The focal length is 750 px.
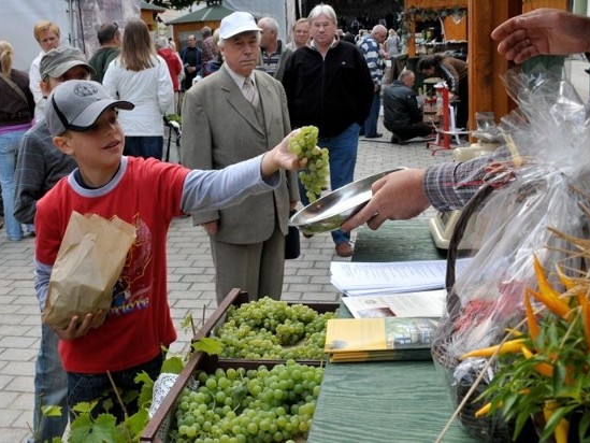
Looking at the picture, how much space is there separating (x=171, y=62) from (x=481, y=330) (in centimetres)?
1325

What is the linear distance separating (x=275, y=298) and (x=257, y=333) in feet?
7.02

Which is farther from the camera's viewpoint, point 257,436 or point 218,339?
point 218,339

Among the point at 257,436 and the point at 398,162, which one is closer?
the point at 257,436

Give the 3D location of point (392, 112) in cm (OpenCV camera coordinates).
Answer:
(175, -195, 1344)

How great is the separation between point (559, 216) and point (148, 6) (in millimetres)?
19666

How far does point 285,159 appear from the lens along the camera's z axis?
245cm

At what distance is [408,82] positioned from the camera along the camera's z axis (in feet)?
47.6

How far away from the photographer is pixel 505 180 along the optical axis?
158cm

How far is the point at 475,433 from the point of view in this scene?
55.1 inches

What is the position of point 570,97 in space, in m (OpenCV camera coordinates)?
(0.63, -0.29, 1.73)

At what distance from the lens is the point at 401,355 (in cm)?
185

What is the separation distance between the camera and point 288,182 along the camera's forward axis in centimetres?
466

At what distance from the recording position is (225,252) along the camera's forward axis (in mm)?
4318

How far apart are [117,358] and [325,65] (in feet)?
14.8

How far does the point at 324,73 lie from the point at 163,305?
422cm

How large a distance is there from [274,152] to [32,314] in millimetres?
3994

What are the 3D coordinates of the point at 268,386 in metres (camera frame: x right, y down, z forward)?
(-0.07, 0.44, 2.02)

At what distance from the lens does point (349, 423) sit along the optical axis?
1.55 metres

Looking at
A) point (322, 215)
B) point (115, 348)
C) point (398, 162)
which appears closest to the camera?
point (322, 215)

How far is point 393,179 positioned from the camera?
2.14 m

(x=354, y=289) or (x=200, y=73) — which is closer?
(x=354, y=289)

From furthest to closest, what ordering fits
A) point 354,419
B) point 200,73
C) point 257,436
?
point 200,73 > point 257,436 > point 354,419
